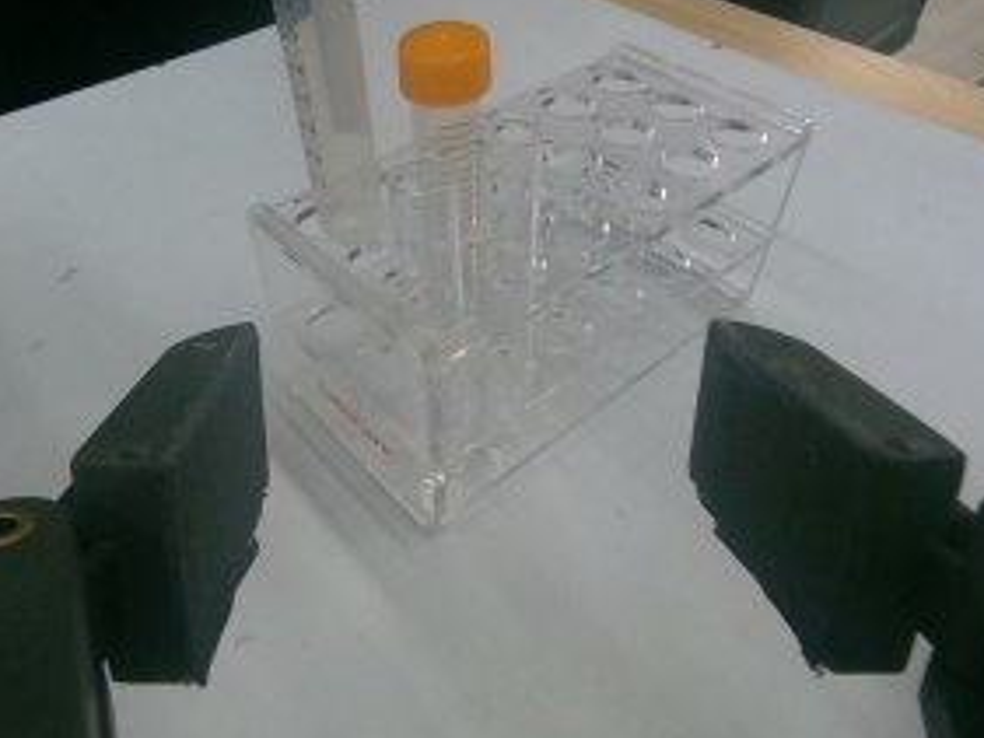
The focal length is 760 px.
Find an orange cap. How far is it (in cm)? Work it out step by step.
Location: (446, 47)
Edge pixels: (400, 64), (488, 64)
Span in pixels = 488 - 400 = 88 px
True span ~ 1.9 cm
Distance = focal length * true span / span in pixels = 760 * 1.9 / 88 = 16.4 cm
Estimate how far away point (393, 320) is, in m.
0.181
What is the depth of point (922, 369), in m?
0.260
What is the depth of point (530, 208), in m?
0.214
